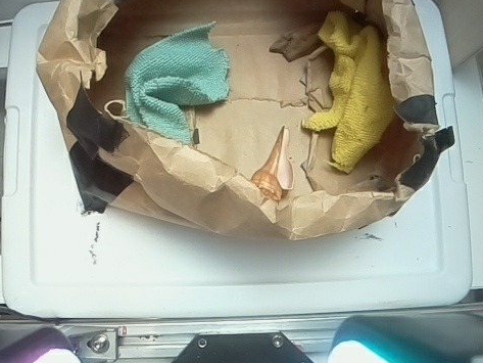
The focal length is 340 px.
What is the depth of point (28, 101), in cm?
30.0
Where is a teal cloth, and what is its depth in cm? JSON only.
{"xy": [180, 71], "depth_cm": 27.7}
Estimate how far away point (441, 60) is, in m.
0.292
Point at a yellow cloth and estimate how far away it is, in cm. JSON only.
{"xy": [360, 111], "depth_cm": 24.9}
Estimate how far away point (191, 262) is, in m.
0.284
